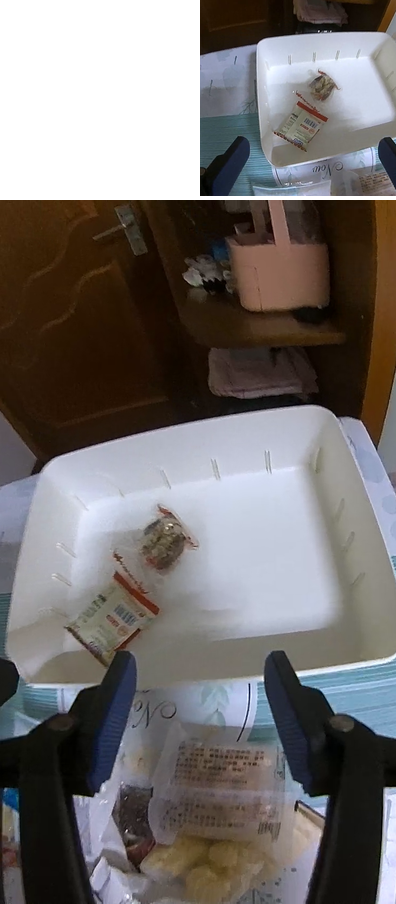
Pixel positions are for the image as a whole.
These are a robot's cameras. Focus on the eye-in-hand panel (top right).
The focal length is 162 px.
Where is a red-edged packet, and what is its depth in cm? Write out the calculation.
Pixel: (301, 129)
Edge pixels: (288, 117), (315, 135)
Span in the image = √((315 - 288)² + (135 - 117)²) = 32 px
Physical span ≈ 5.9 cm
Depth = focal length × physical span / span in the image = 162 × 5.9 / 32 = 29.9 cm
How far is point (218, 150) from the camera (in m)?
0.276
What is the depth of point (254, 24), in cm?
117.3
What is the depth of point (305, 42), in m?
0.336
